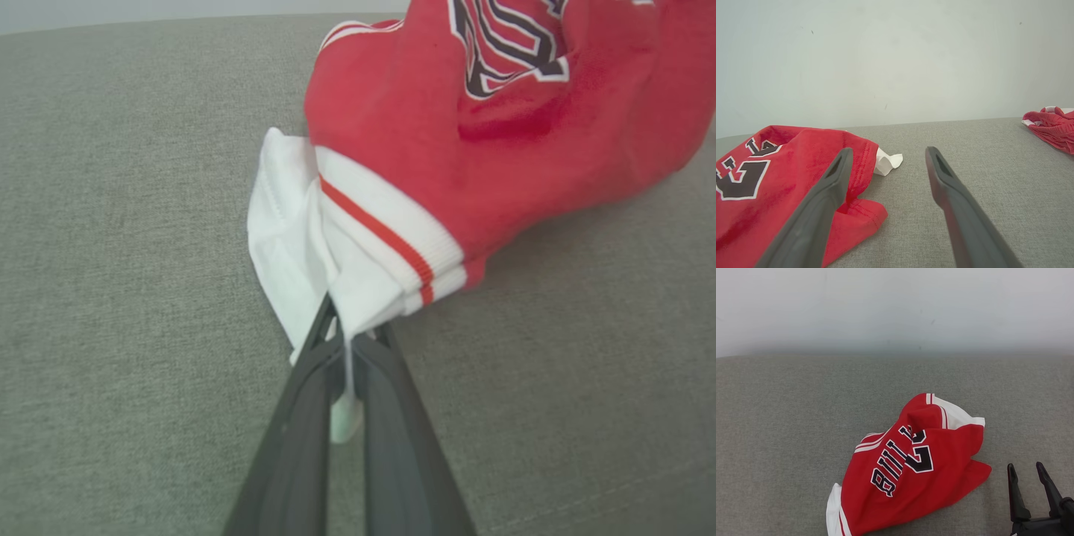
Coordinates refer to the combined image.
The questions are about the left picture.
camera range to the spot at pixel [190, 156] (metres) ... 0.182
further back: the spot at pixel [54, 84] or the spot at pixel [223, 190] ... spot at pixel [54, 84]
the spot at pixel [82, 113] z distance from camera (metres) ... 0.199
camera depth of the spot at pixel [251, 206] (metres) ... 0.157
